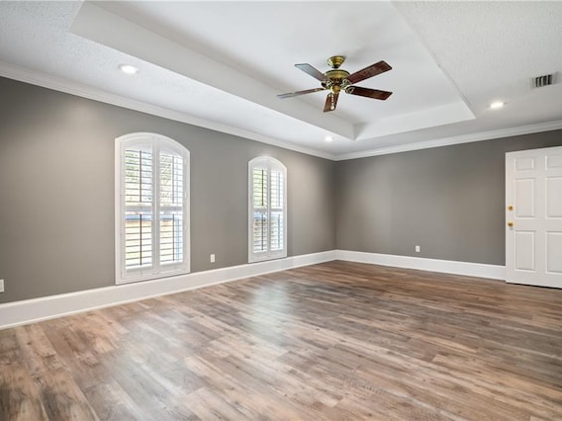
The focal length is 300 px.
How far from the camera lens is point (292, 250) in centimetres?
643

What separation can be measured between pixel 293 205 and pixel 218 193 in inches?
78.0

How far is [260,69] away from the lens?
12.0 feet

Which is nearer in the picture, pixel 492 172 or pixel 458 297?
pixel 458 297

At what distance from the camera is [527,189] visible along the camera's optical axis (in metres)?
4.95

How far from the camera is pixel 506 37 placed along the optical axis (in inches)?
101

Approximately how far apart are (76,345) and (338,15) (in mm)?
3705

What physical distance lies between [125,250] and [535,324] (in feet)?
15.8

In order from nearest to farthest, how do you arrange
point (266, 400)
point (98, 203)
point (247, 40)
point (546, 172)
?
1. point (266, 400)
2. point (247, 40)
3. point (98, 203)
4. point (546, 172)

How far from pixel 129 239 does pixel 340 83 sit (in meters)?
3.27

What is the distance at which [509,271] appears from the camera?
16.6ft

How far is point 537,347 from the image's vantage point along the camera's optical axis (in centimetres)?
261

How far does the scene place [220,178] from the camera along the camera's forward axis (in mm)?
5083

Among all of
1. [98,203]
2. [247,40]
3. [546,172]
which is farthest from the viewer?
[546,172]

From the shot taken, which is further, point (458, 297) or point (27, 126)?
point (458, 297)

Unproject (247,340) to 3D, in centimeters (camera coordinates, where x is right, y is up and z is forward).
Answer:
(-31, -119, 274)

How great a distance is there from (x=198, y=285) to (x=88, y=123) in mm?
2685

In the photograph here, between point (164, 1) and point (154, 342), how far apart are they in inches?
115

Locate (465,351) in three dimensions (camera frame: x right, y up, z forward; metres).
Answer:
(1.54, -1.18, 2.53)

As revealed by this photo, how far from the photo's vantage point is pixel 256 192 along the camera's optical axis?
18.8 feet

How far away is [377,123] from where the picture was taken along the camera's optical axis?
567cm

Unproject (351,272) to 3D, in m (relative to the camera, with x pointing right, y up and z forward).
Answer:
(1.39, -1.22, 5.92)

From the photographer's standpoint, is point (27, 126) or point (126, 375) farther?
point (27, 126)
